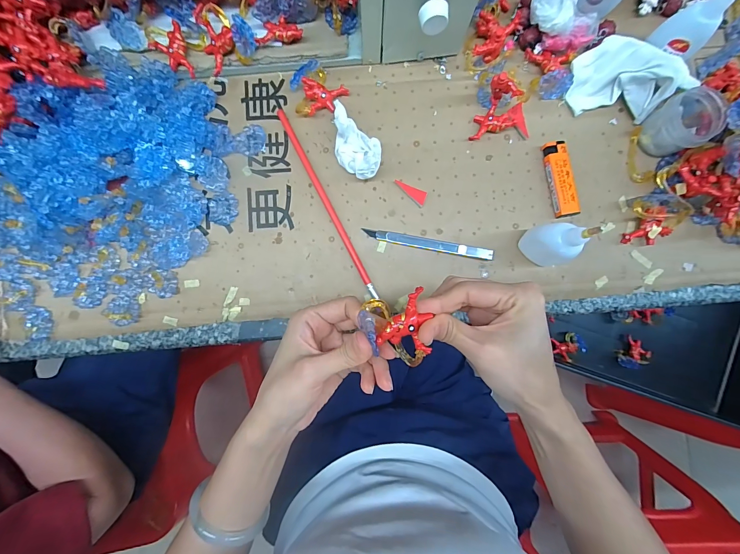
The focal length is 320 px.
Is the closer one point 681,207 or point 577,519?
point 577,519

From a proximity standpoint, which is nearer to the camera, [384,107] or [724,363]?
[384,107]

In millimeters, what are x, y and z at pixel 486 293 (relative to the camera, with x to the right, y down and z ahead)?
(79, 11, 218)

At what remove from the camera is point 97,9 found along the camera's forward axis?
1.055 ft

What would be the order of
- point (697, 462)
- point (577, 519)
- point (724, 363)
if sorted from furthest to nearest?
1. point (697, 462)
2. point (724, 363)
3. point (577, 519)

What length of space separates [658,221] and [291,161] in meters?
0.391

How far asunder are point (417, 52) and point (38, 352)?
53.0 centimetres

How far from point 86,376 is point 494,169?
25.28 inches

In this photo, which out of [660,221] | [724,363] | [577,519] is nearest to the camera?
[577,519]

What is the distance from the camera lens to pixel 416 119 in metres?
0.358

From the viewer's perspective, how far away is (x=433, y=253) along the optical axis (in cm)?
34.9

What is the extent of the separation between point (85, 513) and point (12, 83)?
0.451 metres

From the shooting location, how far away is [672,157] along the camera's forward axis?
35.1 cm

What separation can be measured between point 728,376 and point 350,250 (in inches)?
30.18

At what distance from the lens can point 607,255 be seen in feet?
1.137

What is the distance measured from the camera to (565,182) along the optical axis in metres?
0.341

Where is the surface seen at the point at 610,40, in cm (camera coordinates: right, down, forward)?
(25.8, -25.4, 34.6)

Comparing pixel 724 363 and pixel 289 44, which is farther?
pixel 724 363

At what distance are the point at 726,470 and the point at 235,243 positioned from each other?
144.5 centimetres

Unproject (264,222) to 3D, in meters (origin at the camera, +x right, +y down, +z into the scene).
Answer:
(-0.115, -0.059, 0.353)

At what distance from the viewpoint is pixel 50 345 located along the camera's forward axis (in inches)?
13.97

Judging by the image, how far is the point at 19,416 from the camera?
36.1 centimetres

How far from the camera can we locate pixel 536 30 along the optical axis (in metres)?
0.344
